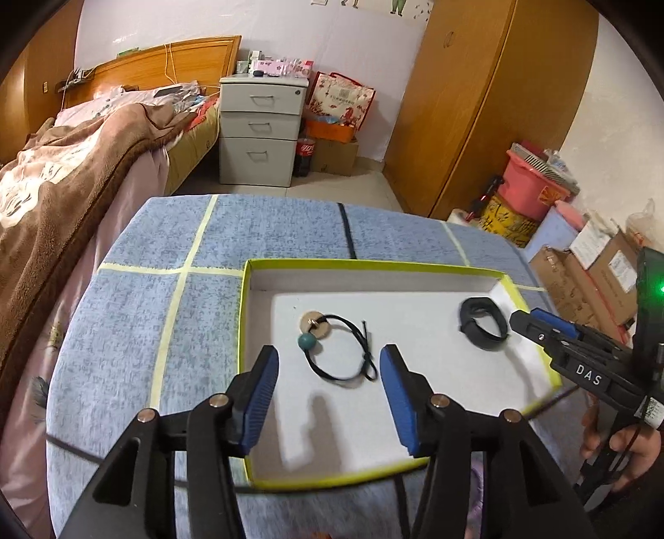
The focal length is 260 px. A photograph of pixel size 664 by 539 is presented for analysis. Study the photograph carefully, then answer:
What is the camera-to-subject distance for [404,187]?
1.342 meters

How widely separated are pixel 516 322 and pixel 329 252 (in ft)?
0.613

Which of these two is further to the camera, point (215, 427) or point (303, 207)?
point (303, 207)

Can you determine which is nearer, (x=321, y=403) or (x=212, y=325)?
(x=321, y=403)

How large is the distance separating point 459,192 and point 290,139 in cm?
80.6

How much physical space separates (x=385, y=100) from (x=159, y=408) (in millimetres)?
1770

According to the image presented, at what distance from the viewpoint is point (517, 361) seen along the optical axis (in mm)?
204

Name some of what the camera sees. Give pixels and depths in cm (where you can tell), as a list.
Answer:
- wooden disc (318, 328): 18.5 cm
- black wristband (484, 326)
- bed (81, 166)

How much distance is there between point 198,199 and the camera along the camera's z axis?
0.888ft

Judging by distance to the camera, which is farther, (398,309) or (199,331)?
(398,309)

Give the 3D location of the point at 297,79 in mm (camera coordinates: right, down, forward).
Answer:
(-159, -911, 970)

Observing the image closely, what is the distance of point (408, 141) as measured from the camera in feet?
4.198

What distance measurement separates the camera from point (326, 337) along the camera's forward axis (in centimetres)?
18.5

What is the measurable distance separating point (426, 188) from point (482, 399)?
109.5 centimetres

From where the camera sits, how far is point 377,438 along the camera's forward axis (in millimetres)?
138

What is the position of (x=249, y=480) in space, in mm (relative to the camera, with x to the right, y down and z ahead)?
(-38, 97, 84)

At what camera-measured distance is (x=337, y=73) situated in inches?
47.48

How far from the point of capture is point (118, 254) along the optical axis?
0.616 feet
